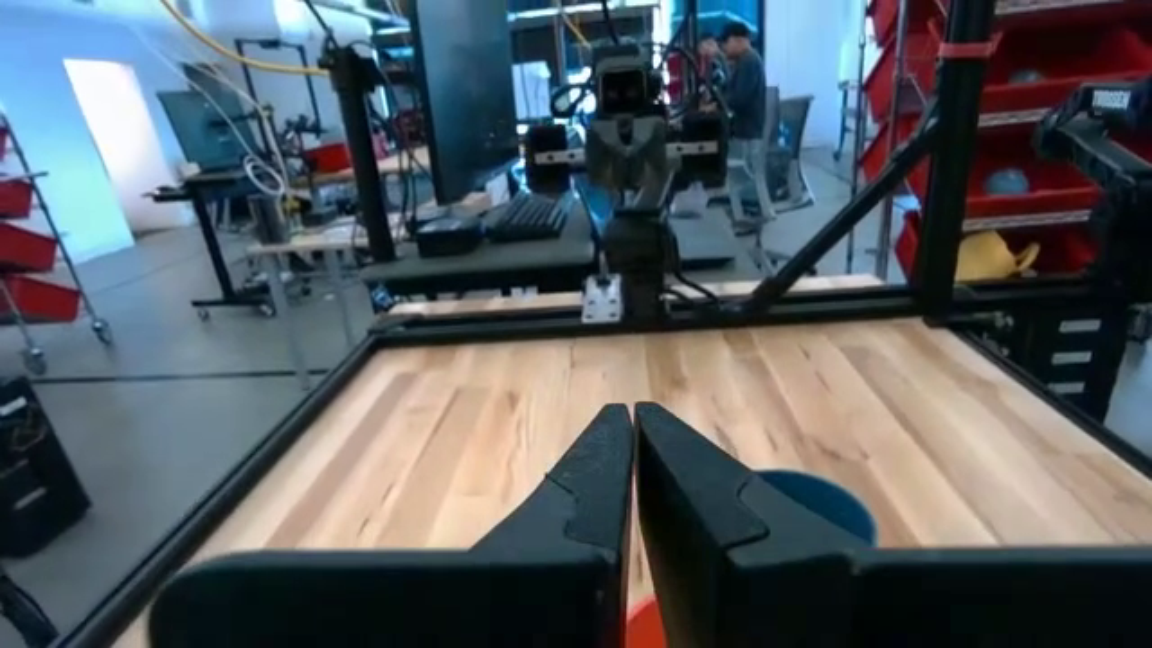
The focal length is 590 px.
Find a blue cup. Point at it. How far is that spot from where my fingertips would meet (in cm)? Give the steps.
Where the fingertips would meet: pixel (635, 431), depth ≈ 11.0 cm
Blue cup: pixel (818, 494), depth ≈ 30.8 cm
Forward = object depth − fingertip depth = 30.8 − 11.0 = 19.8 cm
Right of the fingertips ≈ 11.5 cm
Down from the fingertips ≈ 6.8 cm
Total distance = √(forward² + right² + down²) = √(19.8² + 11.5² + 6.8²) = 23.9 cm
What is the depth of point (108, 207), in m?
5.200
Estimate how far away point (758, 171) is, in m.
3.644
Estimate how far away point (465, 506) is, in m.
0.474
